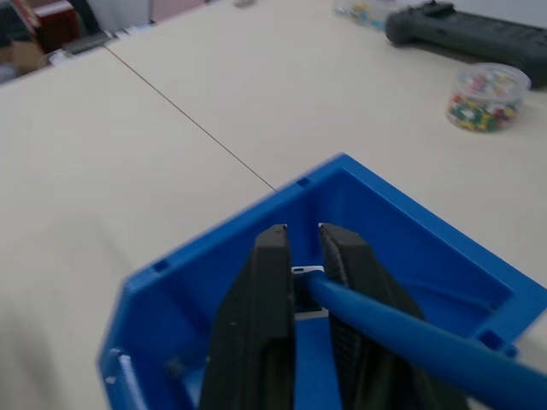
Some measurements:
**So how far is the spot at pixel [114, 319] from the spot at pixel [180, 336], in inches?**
Around 1.6 inches.

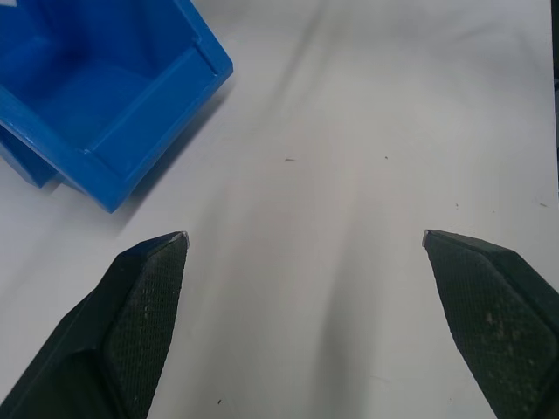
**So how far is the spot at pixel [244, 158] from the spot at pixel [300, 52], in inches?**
Around 4.5 inches.

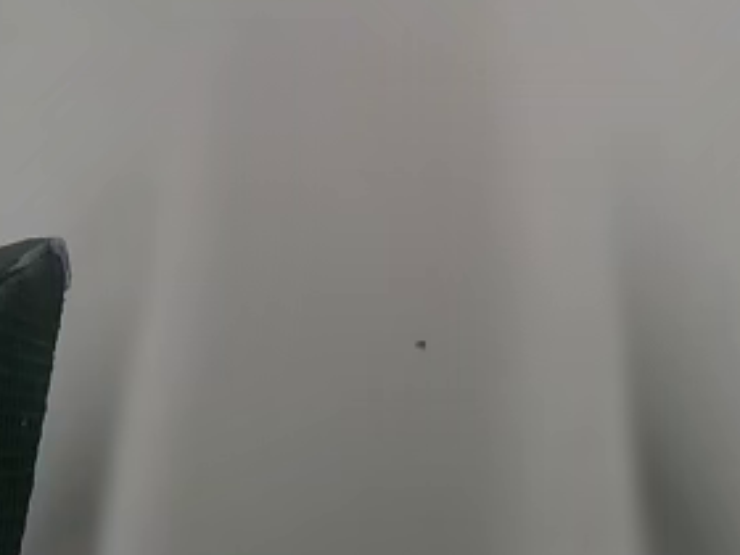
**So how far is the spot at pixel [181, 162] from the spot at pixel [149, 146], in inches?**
Around 0.3 inches.

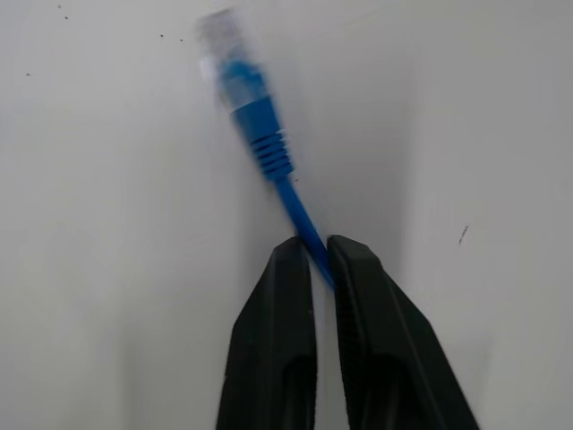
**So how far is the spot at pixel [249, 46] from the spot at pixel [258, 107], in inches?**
Around 0.7 inches.

